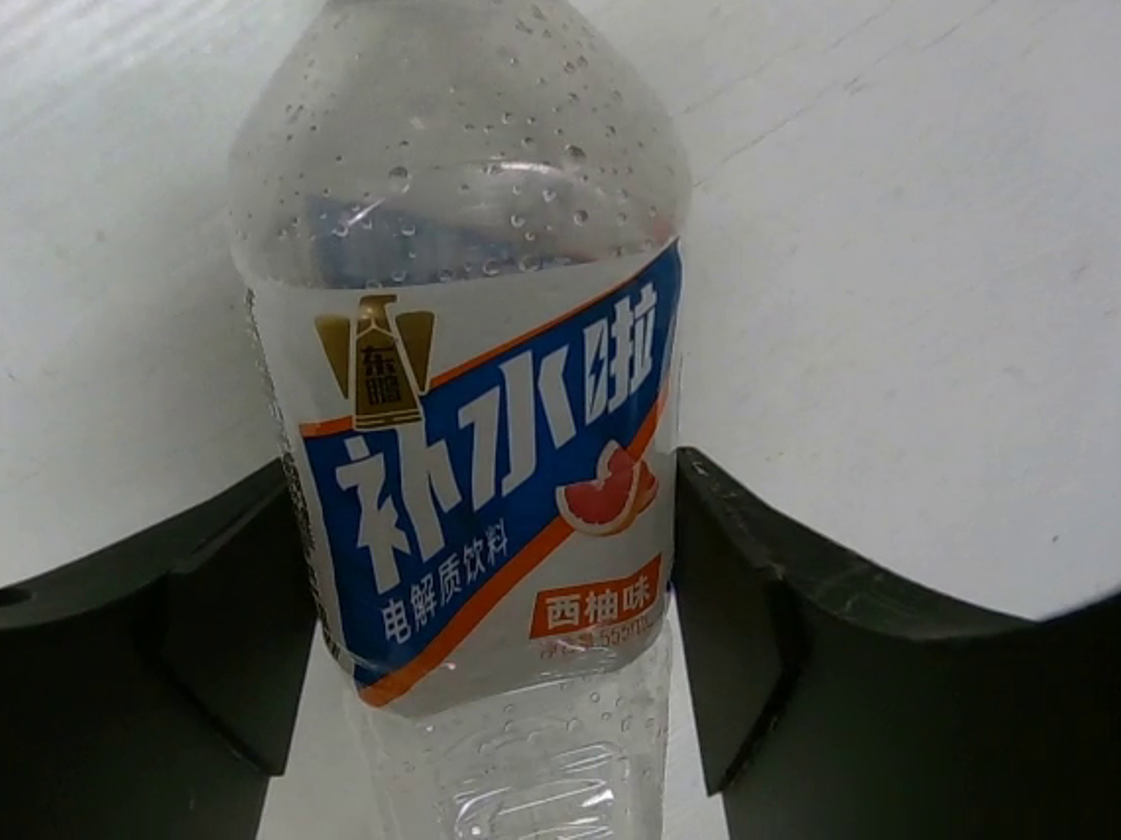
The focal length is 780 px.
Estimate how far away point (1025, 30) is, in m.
0.18
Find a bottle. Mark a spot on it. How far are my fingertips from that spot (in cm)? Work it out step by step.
Where the fingertips would meet: pixel (500, 462), depth ≈ 14.9 cm
Bottle: pixel (461, 181), depth ≈ 9.7 cm
Forward = object depth − fingertip depth = 9.7 − 14.9 = -5.2 cm
Right of the fingertips ≈ -0.3 cm
Down from the fingertips ≈ -4.1 cm
Straight-line distance = √(forward² + right² + down²) = √((-5.2)² + (-0.3)² + (-4.1)²) = 6.6 cm
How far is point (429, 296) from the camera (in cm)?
9.5
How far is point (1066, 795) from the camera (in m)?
0.04
